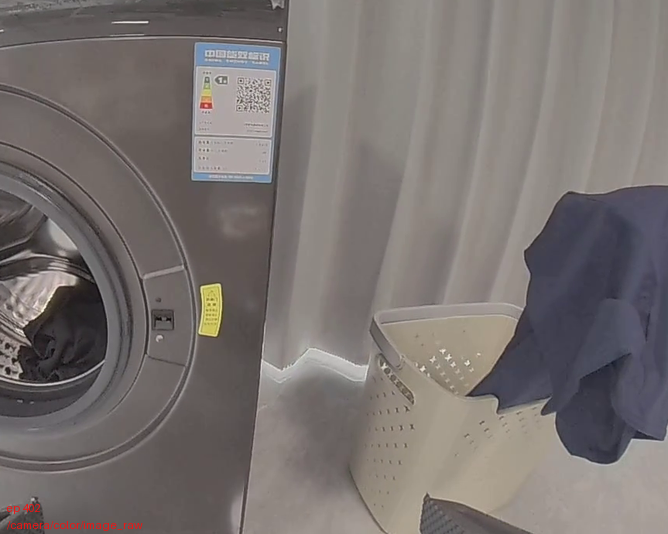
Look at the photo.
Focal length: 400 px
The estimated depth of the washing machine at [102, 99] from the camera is 0.27m.
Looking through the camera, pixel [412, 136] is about 0.92m away.
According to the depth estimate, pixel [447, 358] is 0.84m from the camera.
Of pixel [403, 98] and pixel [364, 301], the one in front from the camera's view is pixel [403, 98].
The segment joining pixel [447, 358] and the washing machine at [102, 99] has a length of 0.77m.
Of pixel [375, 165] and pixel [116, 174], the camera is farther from pixel [375, 165].
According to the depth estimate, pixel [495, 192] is 1.09m from the camera.
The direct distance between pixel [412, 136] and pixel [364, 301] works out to 0.43m.
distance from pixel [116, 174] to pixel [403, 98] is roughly 0.76m
